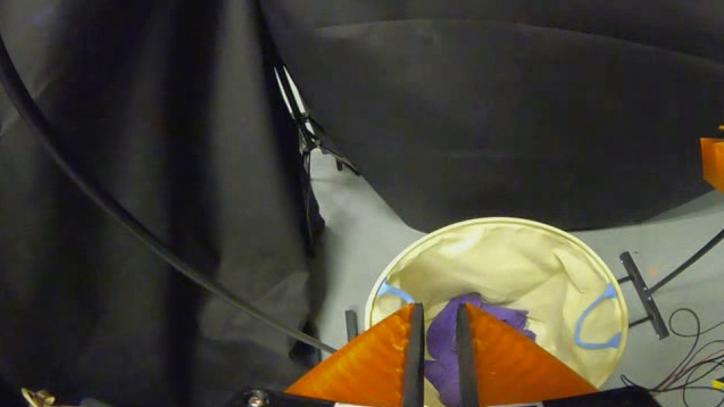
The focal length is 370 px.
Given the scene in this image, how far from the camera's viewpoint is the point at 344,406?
7.4 cm

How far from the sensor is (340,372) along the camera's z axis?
99 mm

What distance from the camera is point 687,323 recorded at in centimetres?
53.8

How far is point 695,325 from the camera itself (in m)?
0.525

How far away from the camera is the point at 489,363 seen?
0.320ft
